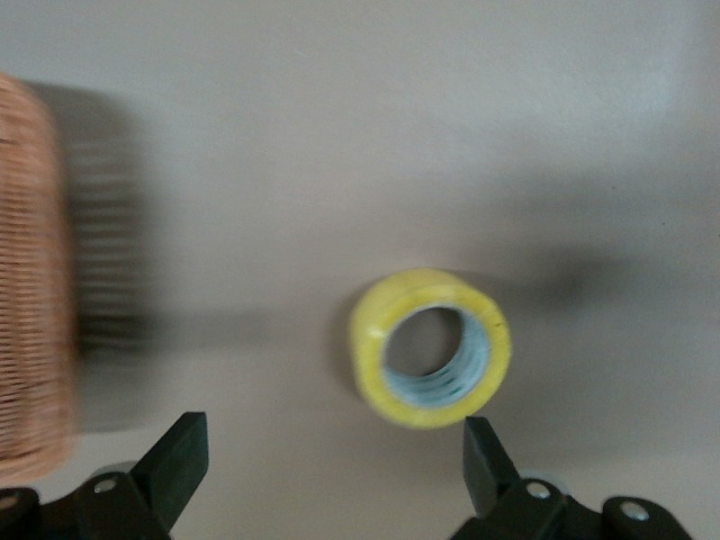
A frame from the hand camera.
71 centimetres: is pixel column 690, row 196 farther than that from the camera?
No.
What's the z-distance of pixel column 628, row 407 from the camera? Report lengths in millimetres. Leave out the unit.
390
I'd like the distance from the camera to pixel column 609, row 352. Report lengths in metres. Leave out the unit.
0.376
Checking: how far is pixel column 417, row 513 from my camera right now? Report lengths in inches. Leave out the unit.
15.3
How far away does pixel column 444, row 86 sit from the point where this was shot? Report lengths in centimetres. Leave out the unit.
31.0
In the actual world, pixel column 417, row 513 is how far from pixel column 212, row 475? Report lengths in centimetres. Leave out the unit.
18.3
